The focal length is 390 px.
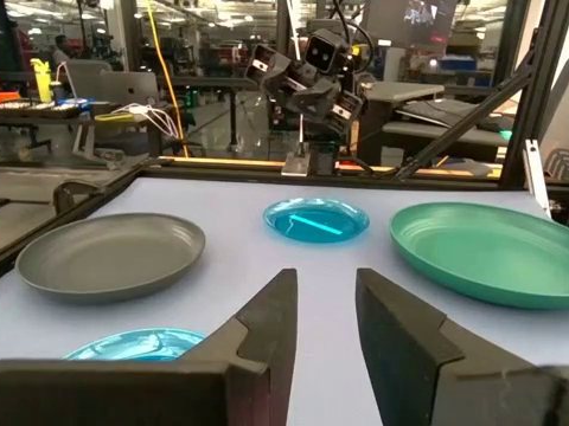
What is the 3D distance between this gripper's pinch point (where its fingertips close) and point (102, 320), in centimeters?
31.5

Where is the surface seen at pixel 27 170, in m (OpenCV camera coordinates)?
(-2.256, -0.368, 3.374)

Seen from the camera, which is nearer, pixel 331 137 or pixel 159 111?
pixel 331 137

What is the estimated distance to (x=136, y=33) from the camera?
9.729 ft

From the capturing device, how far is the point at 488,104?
2.263ft

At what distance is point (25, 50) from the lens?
2.81 m

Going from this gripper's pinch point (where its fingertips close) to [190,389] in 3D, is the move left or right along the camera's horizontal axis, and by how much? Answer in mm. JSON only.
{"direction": "left", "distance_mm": 20}

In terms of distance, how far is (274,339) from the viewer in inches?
2.56

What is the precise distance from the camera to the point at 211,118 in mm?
3175

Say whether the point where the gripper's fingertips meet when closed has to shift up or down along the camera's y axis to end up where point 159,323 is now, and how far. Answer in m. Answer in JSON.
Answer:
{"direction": "down", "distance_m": 0.082}

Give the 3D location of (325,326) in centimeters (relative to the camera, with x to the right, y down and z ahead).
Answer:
(3.8, 10.5, 35.5)

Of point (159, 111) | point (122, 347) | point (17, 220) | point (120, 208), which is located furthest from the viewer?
point (17, 220)

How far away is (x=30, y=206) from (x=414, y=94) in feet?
9.05

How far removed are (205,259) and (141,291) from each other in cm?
10.0

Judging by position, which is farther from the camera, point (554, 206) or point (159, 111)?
point (159, 111)

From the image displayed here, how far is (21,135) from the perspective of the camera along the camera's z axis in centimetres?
324.6

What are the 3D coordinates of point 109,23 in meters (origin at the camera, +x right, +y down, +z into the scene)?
(-1.352, -1.470, 2.976)

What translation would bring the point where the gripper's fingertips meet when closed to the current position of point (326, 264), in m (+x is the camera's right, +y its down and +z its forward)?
(0.039, 0.042, 0.353)

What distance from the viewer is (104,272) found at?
430mm

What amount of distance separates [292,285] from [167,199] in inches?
23.62

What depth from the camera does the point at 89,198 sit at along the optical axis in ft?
2.02

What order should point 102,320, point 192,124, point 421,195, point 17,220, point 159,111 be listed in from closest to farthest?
point 102,320
point 421,195
point 159,111
point 17,220
point 192,124

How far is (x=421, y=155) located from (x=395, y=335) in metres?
0.71

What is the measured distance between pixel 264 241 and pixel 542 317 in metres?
0.32

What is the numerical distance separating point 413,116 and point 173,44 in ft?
8.88

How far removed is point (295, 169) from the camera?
78.1 cm

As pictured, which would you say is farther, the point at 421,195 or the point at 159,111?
the point at 159,111
